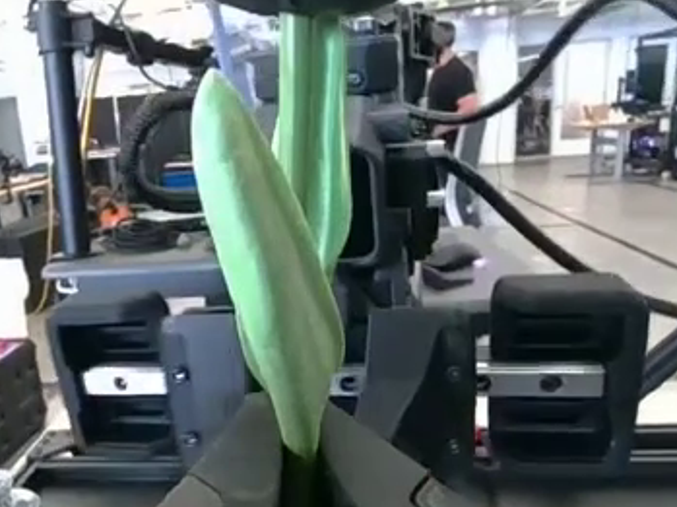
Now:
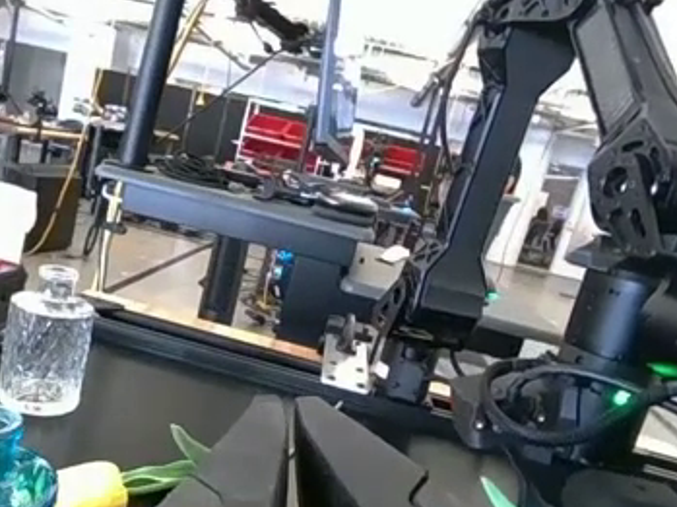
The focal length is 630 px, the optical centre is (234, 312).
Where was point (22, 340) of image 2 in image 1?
out of view
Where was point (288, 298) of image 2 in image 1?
hidden
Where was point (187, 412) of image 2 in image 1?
out of view
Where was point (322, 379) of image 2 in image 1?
hidden
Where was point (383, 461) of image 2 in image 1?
on the gripper
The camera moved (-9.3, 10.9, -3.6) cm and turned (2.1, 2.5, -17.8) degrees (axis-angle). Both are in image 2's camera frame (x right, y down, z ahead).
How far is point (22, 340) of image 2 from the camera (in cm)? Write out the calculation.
Same point in image 1: out of view, so can't triangulate
Depth by eye: about 45.6 cm
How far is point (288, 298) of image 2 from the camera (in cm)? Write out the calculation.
Same point in image 1: hidden, so can't triangulate
Depth by eye: about 106.0 cm
